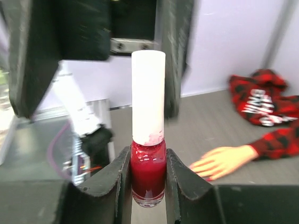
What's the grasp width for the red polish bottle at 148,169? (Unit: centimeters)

1.5

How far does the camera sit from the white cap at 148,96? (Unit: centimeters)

9.4

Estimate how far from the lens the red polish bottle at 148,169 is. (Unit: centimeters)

10.6

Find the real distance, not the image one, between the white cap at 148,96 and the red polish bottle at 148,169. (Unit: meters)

0.038

